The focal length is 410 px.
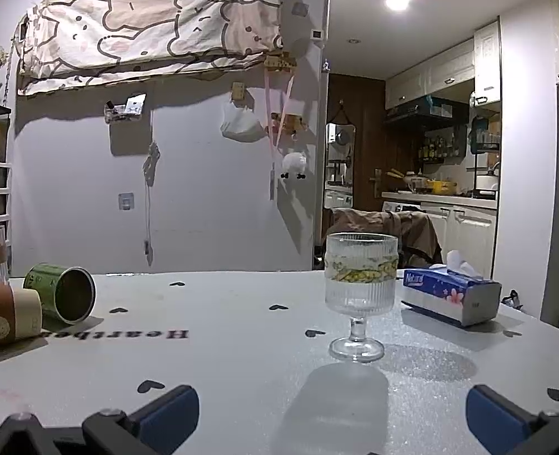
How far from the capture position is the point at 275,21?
4.277 feet

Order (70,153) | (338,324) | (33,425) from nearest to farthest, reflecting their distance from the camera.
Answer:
(33,425) < (338,324) < (70,153)

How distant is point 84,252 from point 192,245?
0.395 metres

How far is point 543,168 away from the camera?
1.593 metres

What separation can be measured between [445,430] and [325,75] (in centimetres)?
136.1

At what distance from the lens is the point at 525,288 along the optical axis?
1691 mm

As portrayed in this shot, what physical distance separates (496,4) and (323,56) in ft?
3.738

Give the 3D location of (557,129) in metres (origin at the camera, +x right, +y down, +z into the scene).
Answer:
(1.192, -0.481, 1.489)

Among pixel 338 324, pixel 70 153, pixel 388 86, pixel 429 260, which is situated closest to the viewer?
pixel 338 324

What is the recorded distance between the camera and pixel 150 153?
1352mm

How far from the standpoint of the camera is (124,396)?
12.23 inches

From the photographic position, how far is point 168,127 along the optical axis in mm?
1352

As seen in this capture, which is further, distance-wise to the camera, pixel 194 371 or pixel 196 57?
pixel 196 57

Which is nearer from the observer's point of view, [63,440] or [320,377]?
[63,440]

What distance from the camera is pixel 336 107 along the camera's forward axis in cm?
360.7

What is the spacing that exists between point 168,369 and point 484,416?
32.6cm

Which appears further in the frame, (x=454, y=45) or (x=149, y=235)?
(x=454, y=45)

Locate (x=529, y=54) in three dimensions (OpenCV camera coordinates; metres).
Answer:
(1.171, -0.901, 1.631)

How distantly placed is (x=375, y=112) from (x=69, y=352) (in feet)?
11.851

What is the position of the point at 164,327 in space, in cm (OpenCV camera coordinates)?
(-14.4, 11.9, 48.8)

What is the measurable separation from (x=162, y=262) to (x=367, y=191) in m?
2.603

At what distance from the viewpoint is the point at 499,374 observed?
1.119 ft

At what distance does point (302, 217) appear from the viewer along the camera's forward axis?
1.443m
